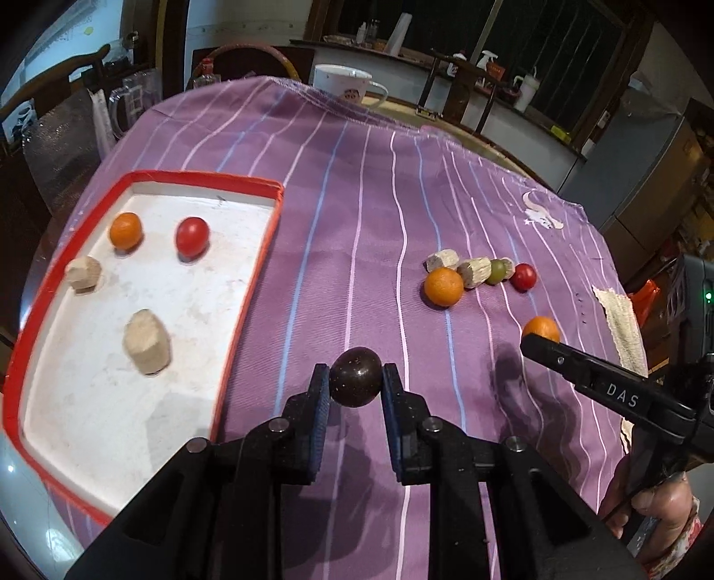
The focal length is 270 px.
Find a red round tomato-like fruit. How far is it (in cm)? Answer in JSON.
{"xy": [192, 232], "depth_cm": 18.5}
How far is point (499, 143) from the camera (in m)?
1.292
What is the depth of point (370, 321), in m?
0.211
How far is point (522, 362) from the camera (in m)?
0.223
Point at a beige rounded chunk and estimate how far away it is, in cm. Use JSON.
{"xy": [147, 345], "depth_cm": 12.9}
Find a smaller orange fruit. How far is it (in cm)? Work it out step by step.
Location: (442, 284)
Endpoints: (428, 274), (459, 299)
Apparent size = √((459 − 428)² + (299 − 274)²) = 40 px
Physical size ≈ 3.4 cm
Distance = focal length × physical size ÷ apparent size = 270 × 3.4 ÷ 40 = 22.9 cm
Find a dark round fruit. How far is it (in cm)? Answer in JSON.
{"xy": [355, 373], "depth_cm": 11.1}
